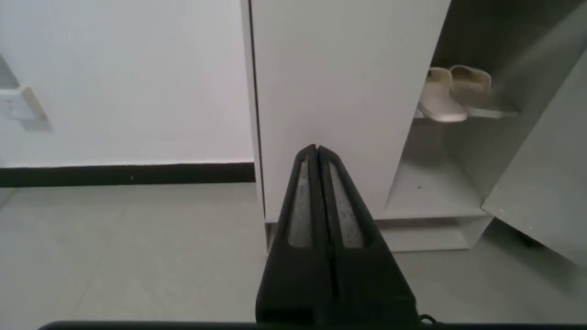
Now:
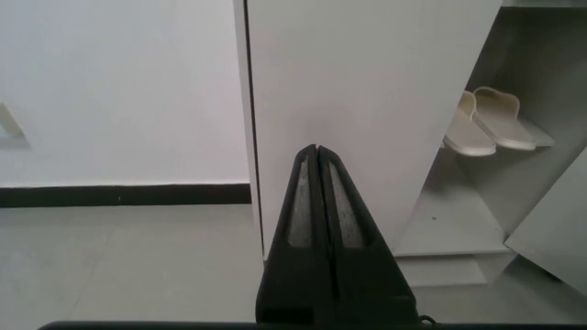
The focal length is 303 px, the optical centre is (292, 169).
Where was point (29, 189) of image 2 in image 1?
[49, 169]
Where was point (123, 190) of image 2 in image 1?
[135, 169]
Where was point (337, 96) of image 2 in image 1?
[327, 65]
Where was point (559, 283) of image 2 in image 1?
[533, 246]
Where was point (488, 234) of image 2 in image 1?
[465, 199]
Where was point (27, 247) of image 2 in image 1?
[50, 220]
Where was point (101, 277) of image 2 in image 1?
[118, 245]
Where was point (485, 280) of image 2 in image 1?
[466, 244]
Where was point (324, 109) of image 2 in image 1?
[316, 76]
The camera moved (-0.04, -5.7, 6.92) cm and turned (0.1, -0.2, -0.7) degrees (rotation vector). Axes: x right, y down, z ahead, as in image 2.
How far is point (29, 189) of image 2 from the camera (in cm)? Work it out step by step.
In image 1: (49, 169)
Lens distortion: small
Without the rotation = (49, 169) rotated by (-0.1, 0.2, 0.7) degrees = (51, 167)
Parallax in x = 51 - 29 = 22 px
Pixels from centre = 51 - 292 = -241 px
Depth = (focal length × move right - pixels from centre × move ahead) / parallax = (303 × (-0.04) - (-241) × 6.92) / 22 = (-12.12 - (-1667.72)) / 22 = 1655.6 / 22 = 75.3 cm
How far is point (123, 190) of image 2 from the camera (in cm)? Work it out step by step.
In image 1: (135, 169)
Lens distortion: small
Without the rotation = (135, 169) rotated by (-0.1, 0.2, 0.7) degrees = (136, 168)
Parallax in y = 168 - 190 = -22 px
Pixels from centre = 168 - 169 = -1 px
Depth = (focal length × move down - pixels from centre × move ahead) / parallax = (303 × (-5.7) - (-1) × 6.92) / (-22) = (-1727.1 - (-6.92)) / (-22) = -1720.18 / (-22) = 78.2 cm
